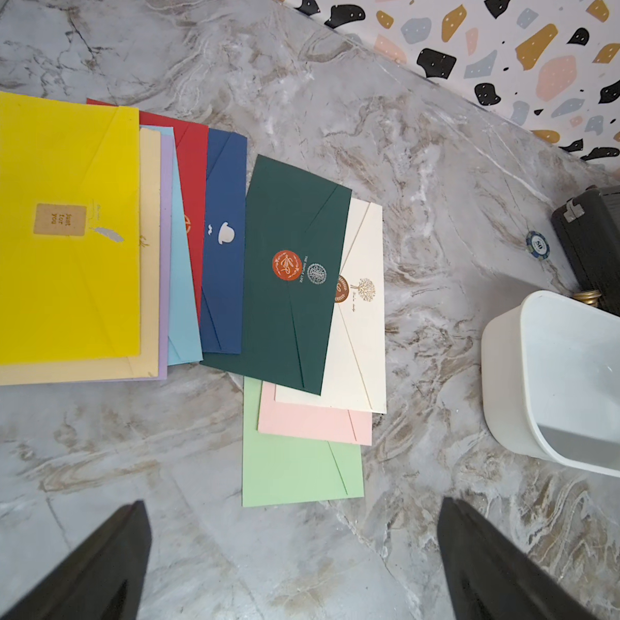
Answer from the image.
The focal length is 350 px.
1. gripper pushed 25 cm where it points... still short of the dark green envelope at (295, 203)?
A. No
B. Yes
B
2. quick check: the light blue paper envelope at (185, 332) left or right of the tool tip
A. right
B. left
B
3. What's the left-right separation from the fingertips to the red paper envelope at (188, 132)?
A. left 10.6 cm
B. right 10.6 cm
A
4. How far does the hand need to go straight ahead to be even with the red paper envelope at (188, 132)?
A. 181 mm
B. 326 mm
B
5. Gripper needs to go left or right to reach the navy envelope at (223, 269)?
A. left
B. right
A
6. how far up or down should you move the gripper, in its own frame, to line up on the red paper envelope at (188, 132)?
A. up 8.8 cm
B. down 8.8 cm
A
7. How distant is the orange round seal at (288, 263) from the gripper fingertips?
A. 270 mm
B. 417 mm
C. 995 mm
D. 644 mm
A
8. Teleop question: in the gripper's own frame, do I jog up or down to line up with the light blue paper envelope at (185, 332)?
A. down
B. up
A
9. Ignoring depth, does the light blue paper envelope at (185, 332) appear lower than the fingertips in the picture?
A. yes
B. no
B
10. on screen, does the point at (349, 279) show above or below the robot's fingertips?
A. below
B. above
B
